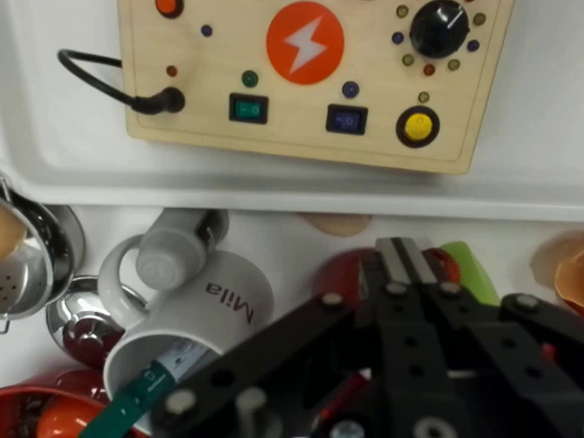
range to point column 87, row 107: 11.1 in
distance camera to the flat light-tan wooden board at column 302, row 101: 9.3 in
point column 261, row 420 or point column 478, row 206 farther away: point column 478, row 206
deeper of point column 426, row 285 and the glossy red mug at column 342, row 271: the glossy red mug at column 342, row 271
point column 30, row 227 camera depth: 11.2 in
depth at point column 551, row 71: 9.4 in
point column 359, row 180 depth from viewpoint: 10.8 in
